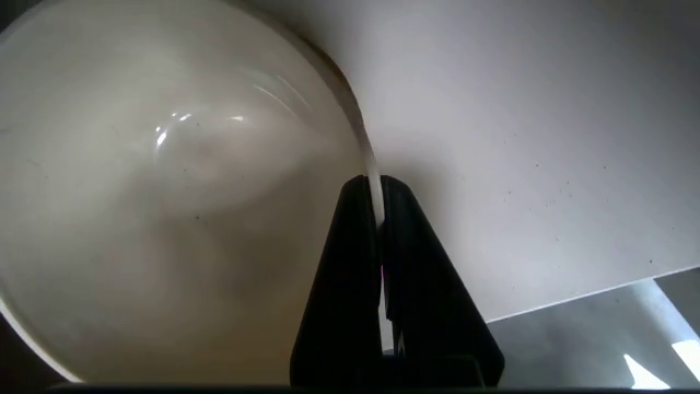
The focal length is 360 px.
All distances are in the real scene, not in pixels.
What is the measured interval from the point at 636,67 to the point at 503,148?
60mm

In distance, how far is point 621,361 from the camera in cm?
48.1

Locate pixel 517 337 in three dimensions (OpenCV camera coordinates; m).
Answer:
(0.252, 0.211, 0.528)

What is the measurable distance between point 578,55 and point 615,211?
6.8 centimetres

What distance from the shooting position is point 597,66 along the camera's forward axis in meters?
0.150

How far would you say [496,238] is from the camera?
0.524ft

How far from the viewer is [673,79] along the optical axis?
14.1 cm

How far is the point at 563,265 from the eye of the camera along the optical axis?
0.492 ft

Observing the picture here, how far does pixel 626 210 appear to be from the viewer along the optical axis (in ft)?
0.468

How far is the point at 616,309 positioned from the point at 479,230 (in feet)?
1.542

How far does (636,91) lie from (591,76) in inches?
0.70

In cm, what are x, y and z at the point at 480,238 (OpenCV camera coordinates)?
(6.0, 1.9, 16.2)

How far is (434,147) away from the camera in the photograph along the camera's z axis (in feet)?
0.535

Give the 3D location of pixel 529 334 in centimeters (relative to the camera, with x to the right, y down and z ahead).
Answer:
(26.7, 20.4, 52.3)

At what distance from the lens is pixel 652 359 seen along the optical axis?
18.48 inches

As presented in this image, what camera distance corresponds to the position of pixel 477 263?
0.531ft

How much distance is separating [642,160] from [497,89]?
0.211 feet

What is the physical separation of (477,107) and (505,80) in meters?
0.017
